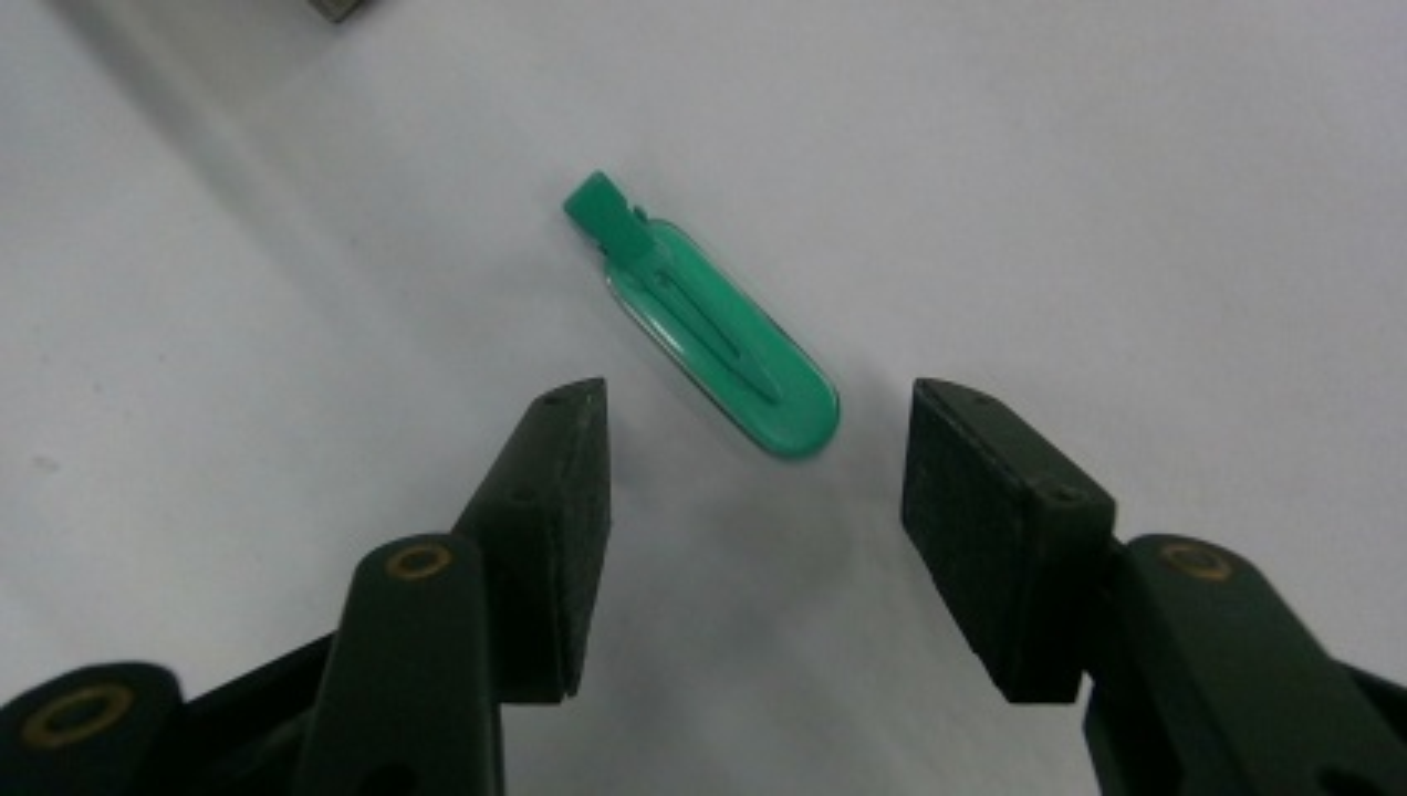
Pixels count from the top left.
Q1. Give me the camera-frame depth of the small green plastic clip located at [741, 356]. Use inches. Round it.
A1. Around 4 in

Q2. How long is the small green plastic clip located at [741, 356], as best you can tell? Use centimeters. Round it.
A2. Around 5 cm

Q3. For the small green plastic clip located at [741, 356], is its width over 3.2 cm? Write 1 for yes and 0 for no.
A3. 0

